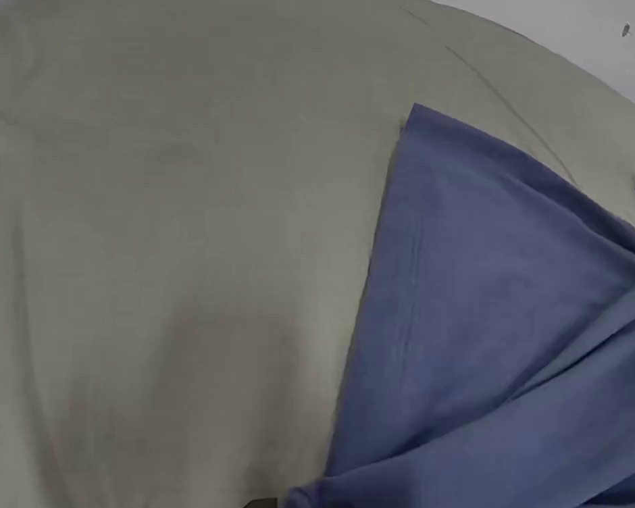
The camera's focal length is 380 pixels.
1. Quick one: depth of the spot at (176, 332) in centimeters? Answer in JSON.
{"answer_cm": 13.3}
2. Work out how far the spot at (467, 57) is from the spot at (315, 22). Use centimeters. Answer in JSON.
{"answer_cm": 19.2}
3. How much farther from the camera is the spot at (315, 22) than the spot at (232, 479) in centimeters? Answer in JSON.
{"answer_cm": 30.0}
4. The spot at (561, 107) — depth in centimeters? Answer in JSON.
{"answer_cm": 41.8}
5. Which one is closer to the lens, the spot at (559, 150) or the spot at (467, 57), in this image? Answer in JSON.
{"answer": "spot at (559, 150)"}
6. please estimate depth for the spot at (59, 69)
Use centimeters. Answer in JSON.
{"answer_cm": 26.9}
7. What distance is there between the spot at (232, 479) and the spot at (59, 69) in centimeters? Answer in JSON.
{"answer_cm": 35.2}
